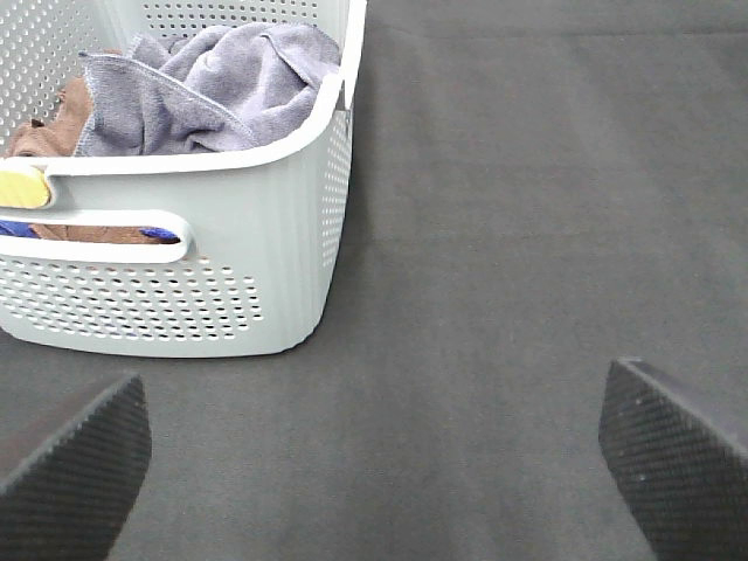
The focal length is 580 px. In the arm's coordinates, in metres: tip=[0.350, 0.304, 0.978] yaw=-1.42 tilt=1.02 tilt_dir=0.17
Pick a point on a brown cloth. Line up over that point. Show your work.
Brown cloth: pixel (52, 139)
Where the gripper would land: below the image
Offset right in the image ≈ -0.246 m
Offset up in the image ≈ 0.297 m
Image right, in the arm's axes = (cos(yaw), sin(yaw)) = (cos(-1.42), sin(-1.42)) = (0.150, -0.989)
Image up, in the arm's axes = (-sin(yaw), cos(yaw)) = (0.989, 0.150)
Move = offset right × image right + offset up × image up = -0.246 × (0.150, -0.989) + 0.297 × (0.989, 0.150) = (0.257, 0.288) m
New position = tip + move = (0.350, 0.304) + (0.257, 0.288) = (0.607, 0.592) m
Length of the move = √(0.257² + 0.288²) = 0.386 m
Lined up to begin with (within 0.02 m)? 0.386 ≥ 0.02, so no
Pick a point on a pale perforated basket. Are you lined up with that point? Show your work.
Pale perforated basket: pixel (234, 269)
Where the gripper would land: below the image
Offset right in the image ≈ -0.076 m
Offset up in the image ≈ 0.140 m
Image right, in the arm's axes = (cos(yaw), sin(yaw)) = (cos(-1.42), sin(-1.42)) = (0.150, -0.989)
Image up, in the arm's axes = (-sin(yaw), cos(yaw)) = (0.989, 0.150)
Move = offset right × image right + offset up × image up = -0.076 × (0.150, -0.989) + 0.140 × (0.989, 0.150) = (0.127, 0.096) m
New position = tip + move = (0.350, 0.304) + (0.127, 0.096) = (0.477, 0.400) m
Length of the move = √(0.127² + 0.096²) = 0.159 m
Lined up (within 0.02 m)? 0.159 ≥ 0.02, so no
